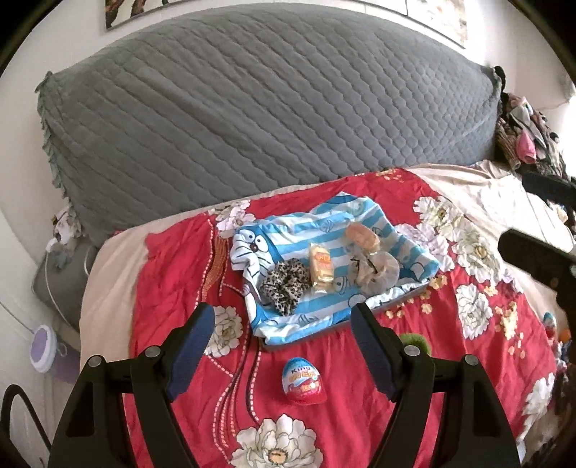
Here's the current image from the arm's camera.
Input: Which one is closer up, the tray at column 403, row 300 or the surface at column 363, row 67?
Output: The tray at column 403, row 300, by the look of it.
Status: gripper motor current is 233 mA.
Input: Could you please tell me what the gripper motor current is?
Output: The gripper motor current is 233 mA.
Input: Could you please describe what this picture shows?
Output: The picture shows a bed with a grey quilted headboard and a red floral cover, on which a blue and white striped fabric-lined tray holds several scrunchie-like items, with a small red, white and blue object and a small green item nearby and black gripper fingers in the foreground.
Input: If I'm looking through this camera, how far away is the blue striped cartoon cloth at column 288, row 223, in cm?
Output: It's 46.0 cm away.
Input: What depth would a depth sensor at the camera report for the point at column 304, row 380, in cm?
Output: Approximately 25.9 cm.
